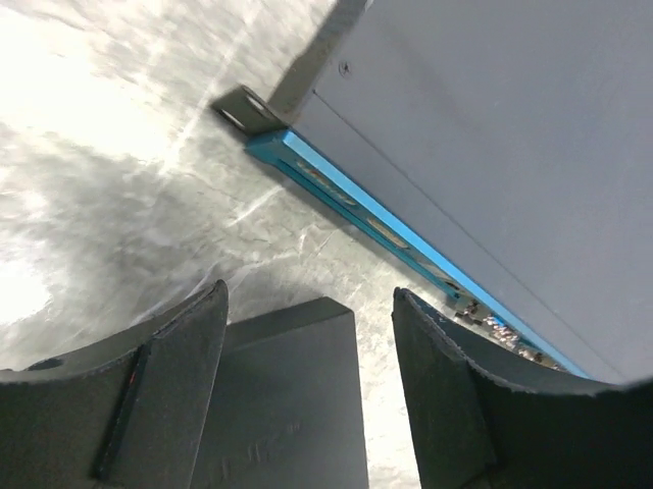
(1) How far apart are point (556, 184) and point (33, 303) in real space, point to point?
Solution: About 24.5 centimetres.
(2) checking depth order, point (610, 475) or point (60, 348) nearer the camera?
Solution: Point (610, 475), I think.
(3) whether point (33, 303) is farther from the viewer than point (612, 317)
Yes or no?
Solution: No
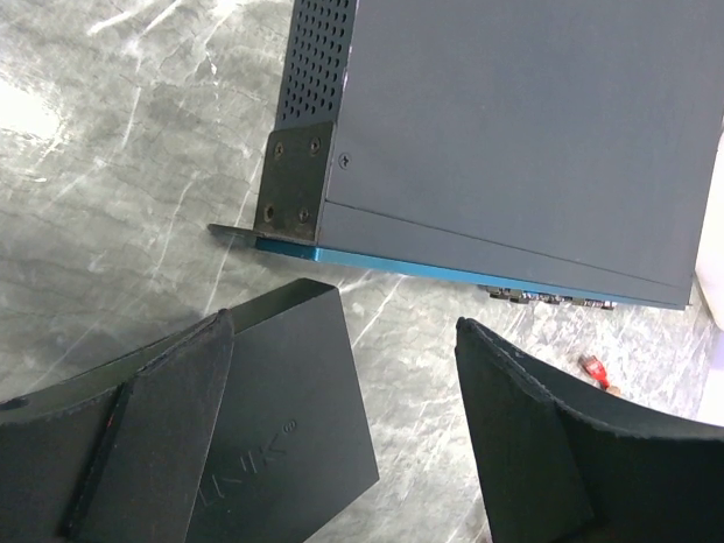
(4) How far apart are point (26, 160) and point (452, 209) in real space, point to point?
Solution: About 14.9 centimetres.
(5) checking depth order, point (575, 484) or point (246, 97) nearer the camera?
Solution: Point (575, 484), I think.
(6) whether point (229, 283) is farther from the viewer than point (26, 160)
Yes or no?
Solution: Yes
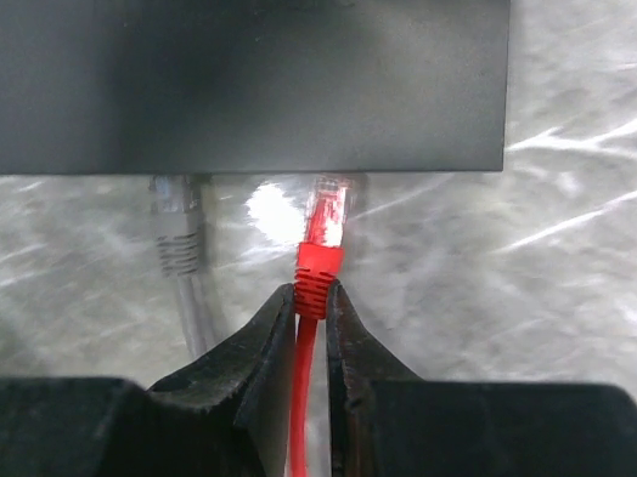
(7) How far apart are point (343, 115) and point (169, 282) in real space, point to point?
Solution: About 8.9 centimetres.
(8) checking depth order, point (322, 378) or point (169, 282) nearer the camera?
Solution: Point (322, 378), I think.
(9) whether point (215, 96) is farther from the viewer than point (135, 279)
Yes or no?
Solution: No
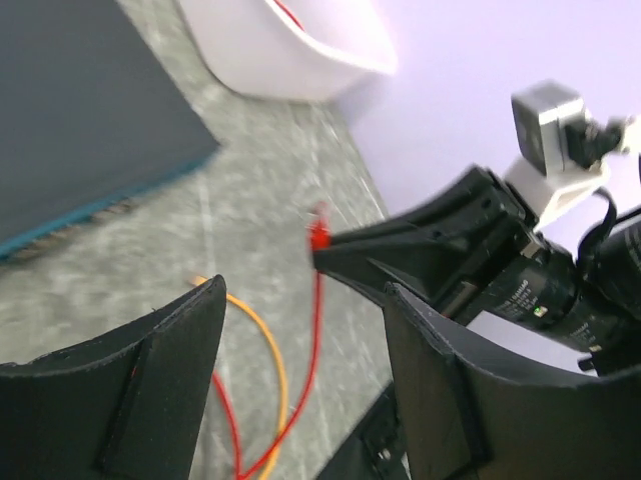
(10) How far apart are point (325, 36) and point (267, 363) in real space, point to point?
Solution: About 61.2 centimetres.
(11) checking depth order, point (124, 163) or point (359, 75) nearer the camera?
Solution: Point (124, 163), I think.
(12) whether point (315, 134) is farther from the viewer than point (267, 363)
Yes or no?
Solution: Yes
